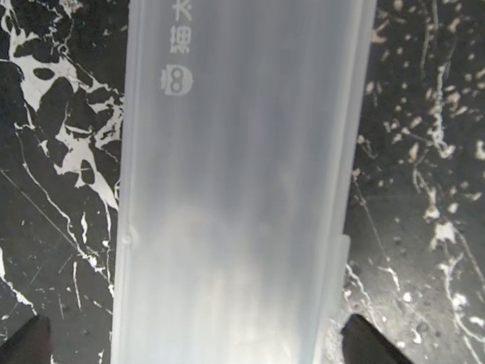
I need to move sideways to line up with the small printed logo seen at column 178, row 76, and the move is one centimetre left.
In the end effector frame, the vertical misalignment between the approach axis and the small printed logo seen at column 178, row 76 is five centimetres up.
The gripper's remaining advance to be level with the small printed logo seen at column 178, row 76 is six centimetres.
